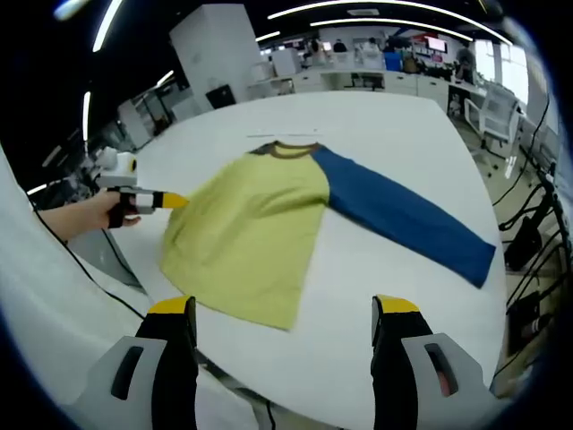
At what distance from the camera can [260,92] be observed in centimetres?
248.8

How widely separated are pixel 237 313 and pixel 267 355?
70 mm

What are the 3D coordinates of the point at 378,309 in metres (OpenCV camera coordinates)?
(0.054, 0.054, 0.090)

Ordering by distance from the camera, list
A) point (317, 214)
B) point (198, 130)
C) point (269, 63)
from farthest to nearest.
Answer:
point (269, 63)
point (198, 130)
point (317, 214)

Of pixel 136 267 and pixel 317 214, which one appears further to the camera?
pixel 136 267

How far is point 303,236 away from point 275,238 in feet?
0.15

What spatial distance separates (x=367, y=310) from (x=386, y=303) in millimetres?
121

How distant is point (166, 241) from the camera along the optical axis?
362 millimetres

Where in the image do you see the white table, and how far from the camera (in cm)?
(386,117), 51.5 cm

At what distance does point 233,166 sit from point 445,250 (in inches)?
19.50

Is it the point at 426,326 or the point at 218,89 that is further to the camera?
the point at 218,89

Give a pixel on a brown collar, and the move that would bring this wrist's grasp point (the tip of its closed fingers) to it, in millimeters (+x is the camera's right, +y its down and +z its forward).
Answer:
(287,149), offset (-1, -233, 358)

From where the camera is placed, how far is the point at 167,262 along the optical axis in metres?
0.32

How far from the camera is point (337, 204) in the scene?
0.30 meters

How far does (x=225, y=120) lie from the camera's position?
3.120ft

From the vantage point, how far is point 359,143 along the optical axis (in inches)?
16.90

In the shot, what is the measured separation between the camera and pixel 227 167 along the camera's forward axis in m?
0.48

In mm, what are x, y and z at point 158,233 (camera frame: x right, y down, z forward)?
(-314, 44, 399)

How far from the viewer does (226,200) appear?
15.68 inches
